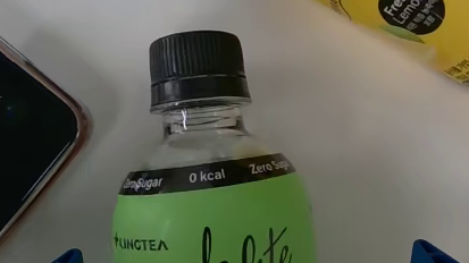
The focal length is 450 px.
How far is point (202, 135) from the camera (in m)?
0.130
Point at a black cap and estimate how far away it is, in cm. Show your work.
Pixel: (199, 64)
Edge pixels: (150, 71), (244, 64)
Apparent span = √((244 − 150)² + (71 − 64)²) = 94 px
Actual span ≈ 2.9 cm
Depth = focal length × actual span ÷ apparent span = 450 × 2.9 ÷ 94 = 13.9 cm
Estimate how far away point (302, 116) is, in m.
0.179
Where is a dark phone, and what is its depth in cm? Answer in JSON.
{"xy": [23, 129], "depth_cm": 13.8}
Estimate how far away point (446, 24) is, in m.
0.133
